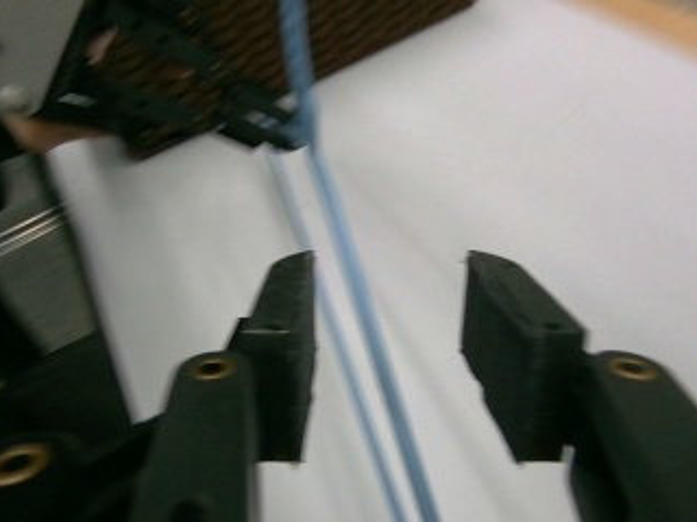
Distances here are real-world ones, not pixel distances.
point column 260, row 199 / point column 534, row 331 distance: 311 millimeters
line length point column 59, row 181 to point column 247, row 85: 281 millimeters
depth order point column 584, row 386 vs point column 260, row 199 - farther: point column 260, row 199
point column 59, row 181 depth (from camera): 410 millimeters
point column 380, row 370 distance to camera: 267 millimeters
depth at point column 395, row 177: 356 millimeters
